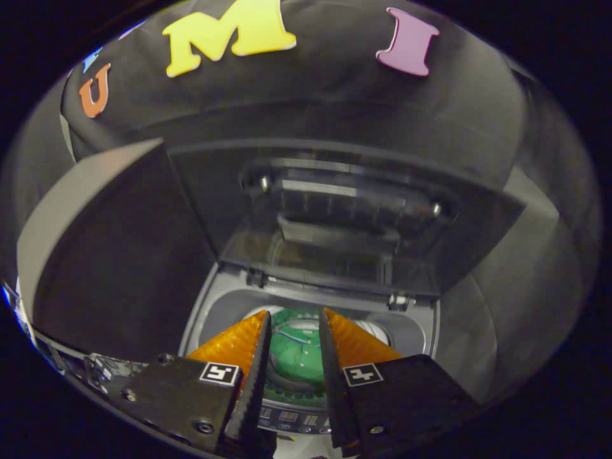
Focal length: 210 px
(1) The spot at pixel column 201, row 115: how much farther than the spot at pixel column 172, row 189 in cm?
Solution: 20.6cm
(2) Say the depth of the spot at pixel column 145, row 137. (Unit: cm)
Solution: 51.5cm
(3) What's the straight distance from the spot at pixel column 338, row 82 over to the spot at pixel column 352, row 120 in cm?
Solution: 12.9cm
(4) quick q: the spot at pixel column 238, row 95 under 20cm from the cam?
Solution: No
(5) Please report the distance between the lens and the spot at pixel column 414, row 108. (Unit: cm)
Solution: 38.6cm
(6) distance from the spot at pixel column 172, row 189 to the spot at pixel column 145, row 137 in cm?
Solution: 59.8cm
(7) When you look at this picture and think about how far things are from the camera, which would you say is nearer, the spot at pixel column 352, row 120 or the spot at pixel column 338, row 82?
Solution: The spot at pixel column 338, row 82
